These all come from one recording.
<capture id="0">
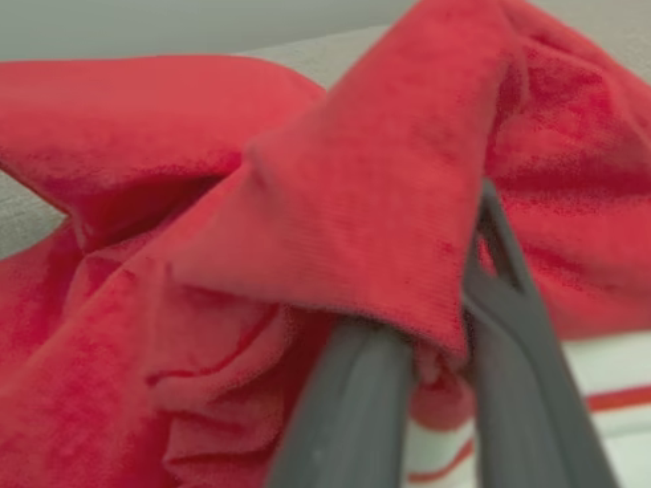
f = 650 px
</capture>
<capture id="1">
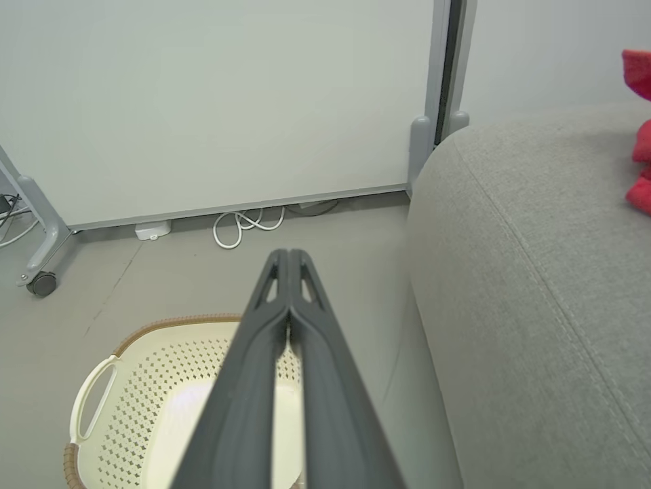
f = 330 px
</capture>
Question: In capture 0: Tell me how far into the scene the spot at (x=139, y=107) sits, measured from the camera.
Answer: around 17.9cm

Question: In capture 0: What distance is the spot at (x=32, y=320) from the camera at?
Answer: around 19.6cm

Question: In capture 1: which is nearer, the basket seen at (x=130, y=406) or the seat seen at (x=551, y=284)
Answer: the seat

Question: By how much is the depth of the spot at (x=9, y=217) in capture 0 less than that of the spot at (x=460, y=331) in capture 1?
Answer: 6.7cm

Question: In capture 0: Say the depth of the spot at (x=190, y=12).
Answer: around 66.2cm

